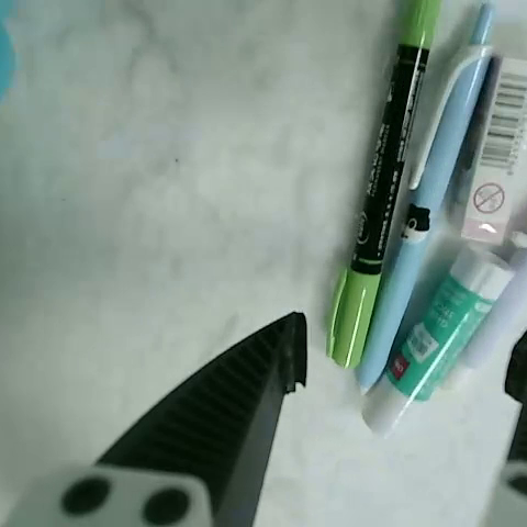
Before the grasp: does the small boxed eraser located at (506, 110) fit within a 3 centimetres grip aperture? yes
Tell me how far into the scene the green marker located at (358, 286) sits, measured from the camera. about 18.5 centimetres
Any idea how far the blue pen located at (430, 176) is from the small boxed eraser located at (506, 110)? about 3.3 centimetres
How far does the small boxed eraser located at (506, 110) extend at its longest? about 6.3 centimetres
